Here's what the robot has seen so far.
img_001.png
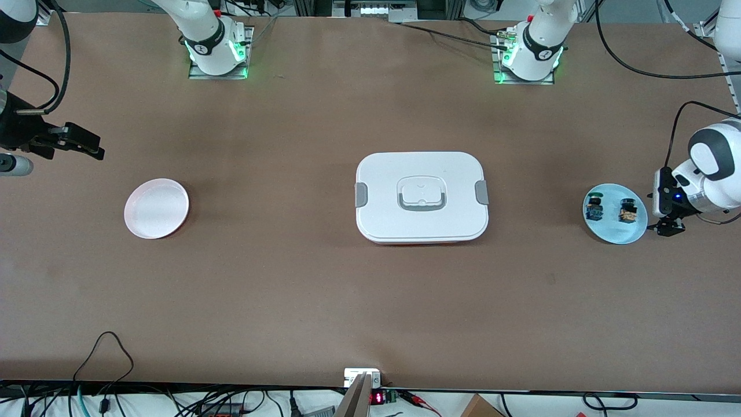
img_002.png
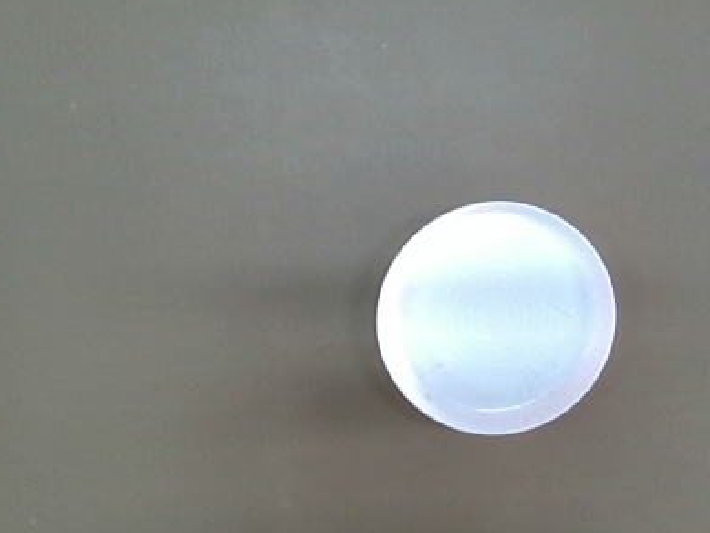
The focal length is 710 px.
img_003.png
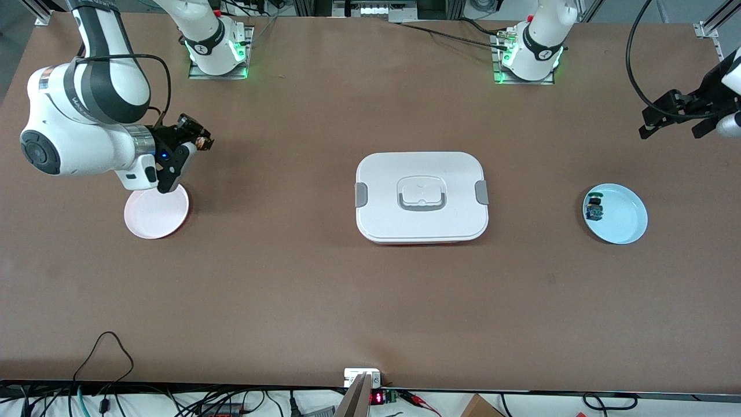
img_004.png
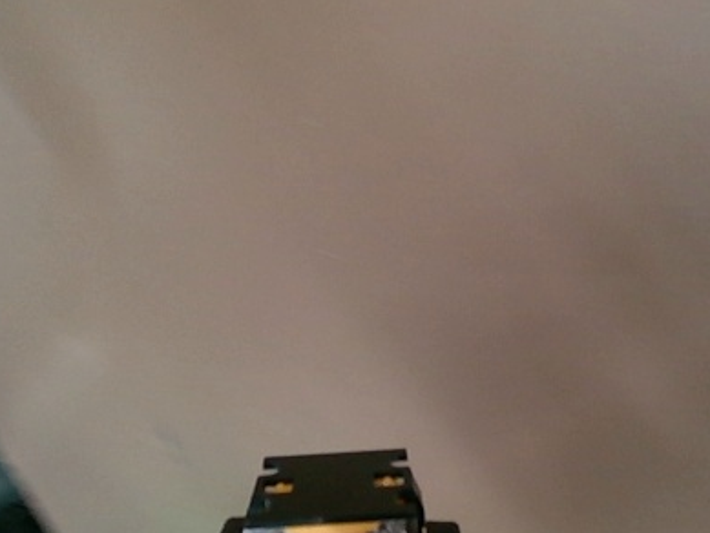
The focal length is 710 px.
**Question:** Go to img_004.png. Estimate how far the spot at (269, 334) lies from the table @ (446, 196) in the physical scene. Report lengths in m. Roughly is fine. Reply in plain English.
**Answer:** It's about 0.16 meters.

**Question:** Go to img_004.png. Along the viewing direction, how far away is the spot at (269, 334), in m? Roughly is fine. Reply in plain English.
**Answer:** Estimated at 0.47 meters.

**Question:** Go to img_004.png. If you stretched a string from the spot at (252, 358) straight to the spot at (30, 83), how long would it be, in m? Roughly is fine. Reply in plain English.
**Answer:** Looks like 0.28 meters.

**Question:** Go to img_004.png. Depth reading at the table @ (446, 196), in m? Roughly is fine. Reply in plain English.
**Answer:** Around 0.38 meters.

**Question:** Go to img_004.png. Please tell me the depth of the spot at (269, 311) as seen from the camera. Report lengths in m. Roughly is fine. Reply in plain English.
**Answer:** Maybe 0.47 meters.

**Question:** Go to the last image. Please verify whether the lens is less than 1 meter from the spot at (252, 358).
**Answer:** Yep.

